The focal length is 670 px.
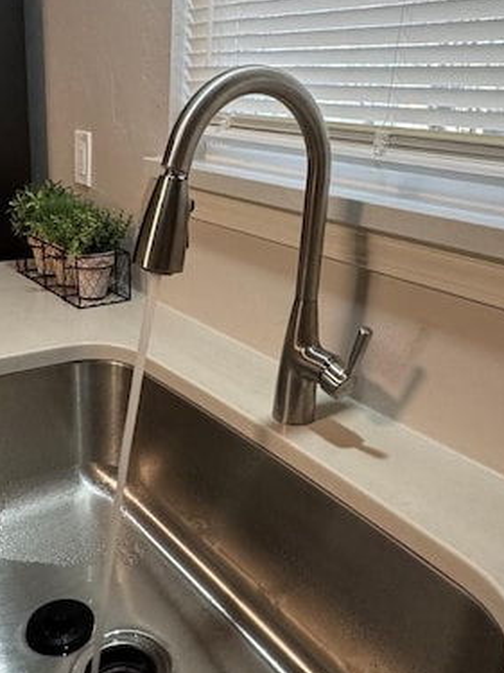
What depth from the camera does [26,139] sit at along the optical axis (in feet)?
4.54

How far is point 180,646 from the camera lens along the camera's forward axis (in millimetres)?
742

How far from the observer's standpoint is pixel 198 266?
1037mm

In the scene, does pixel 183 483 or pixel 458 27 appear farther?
pixel 183 483

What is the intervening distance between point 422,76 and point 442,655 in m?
0.58

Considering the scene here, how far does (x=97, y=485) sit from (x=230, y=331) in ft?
0.99

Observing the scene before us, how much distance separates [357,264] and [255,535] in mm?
344

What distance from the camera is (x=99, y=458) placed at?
39.0 inches

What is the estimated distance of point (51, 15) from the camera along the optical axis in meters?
1.30

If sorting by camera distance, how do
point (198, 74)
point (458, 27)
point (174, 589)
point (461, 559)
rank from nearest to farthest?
point (461, 559) → point (458, 27) → point (174, 589) → point (198, 74)

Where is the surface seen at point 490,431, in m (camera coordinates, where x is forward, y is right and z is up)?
(0.70, 0.25, -0.10)

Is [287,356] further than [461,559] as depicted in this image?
Yes

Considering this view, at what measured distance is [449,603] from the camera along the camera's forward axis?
1.93 ft

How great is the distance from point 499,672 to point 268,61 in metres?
0.75

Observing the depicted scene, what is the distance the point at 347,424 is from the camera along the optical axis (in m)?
0.78

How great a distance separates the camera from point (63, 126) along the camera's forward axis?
1328 mm

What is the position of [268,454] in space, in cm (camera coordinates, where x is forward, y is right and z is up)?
(76, 2, -14)

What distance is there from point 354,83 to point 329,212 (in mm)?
158

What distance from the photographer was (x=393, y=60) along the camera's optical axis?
0.75 m

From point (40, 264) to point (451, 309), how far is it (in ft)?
2.57

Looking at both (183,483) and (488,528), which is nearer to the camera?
(488,528)

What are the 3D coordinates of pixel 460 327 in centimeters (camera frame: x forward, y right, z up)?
(71, 22, 1)

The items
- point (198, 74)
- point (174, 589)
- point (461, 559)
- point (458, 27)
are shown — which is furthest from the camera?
point (198, 74)
